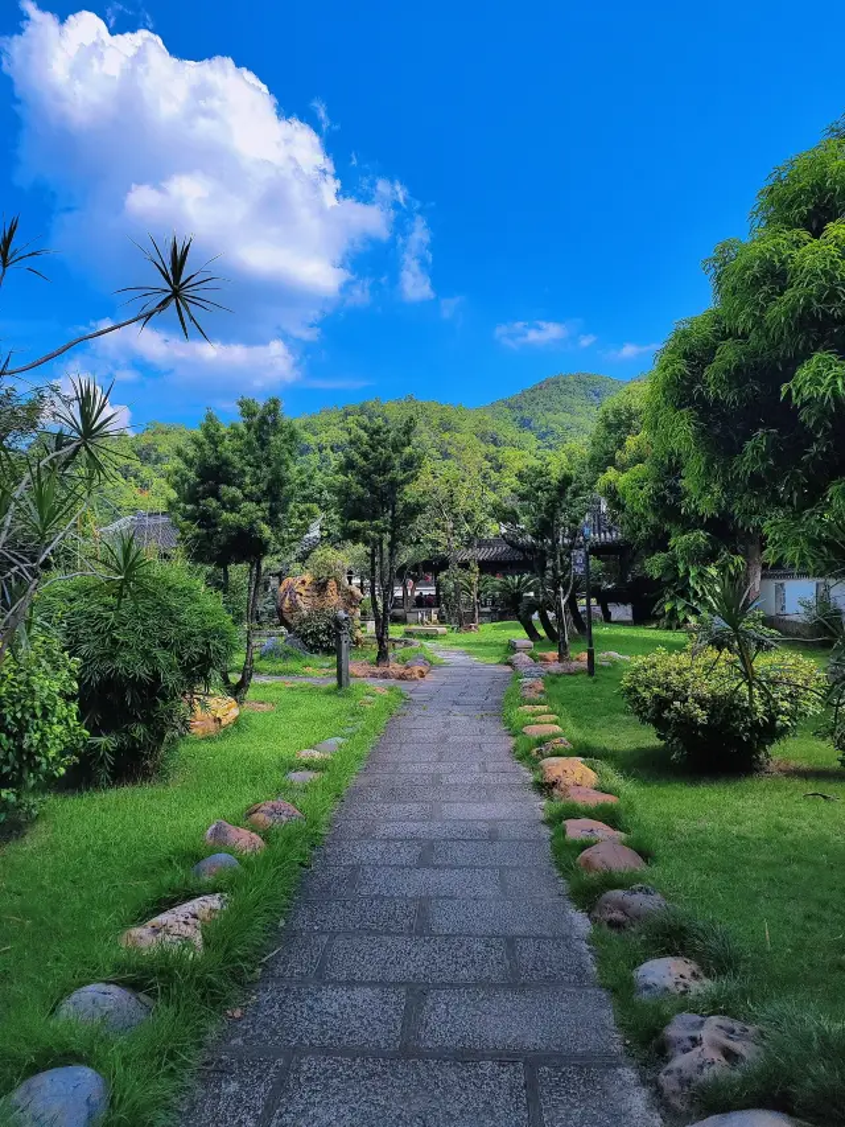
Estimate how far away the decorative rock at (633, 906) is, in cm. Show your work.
Endpoints: (590, 915), (665, 899)
Physical size: about 34.0 cm
Size in the image = sqrt((665 - 590)^2 + (915 - 899)^2) = 77 px
Focal length: about 750 px
Depth = focal length * physical size / size in the image = 750 * 34.0 / 77 = 331.2 cm
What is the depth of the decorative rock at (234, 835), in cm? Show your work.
Endpoints: (206, 831), (265, 847)
Physical size: about 33.5 cm
Size in the image = sqrt((265 - 206)^2 + (847 - 831)^2) = 61 px
Depth = focal length * physical size / size in the image = 750 * 33.5 / 61 = 411.9 cm
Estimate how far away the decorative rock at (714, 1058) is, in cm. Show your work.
Endpoints: (663, 1048), (762, 1048)
Physical size: about 28.8 cm
Size in the image = 762 - 663 = 99 px
Depth = focal length * physical size / size in the image = 750 * 28.8 / 99 = 218.2 cm
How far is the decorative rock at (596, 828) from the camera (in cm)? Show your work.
Endpoints: (564, 829), (623, 834)
Physical size: about 35.7 cm
Size in the image = sqrt((623 - 564)^2 + (834 - 829)^2) = 59 px
Depth = focal length * physical size / size in the image = 750 * 35.7 / 59 = 453.8 cm
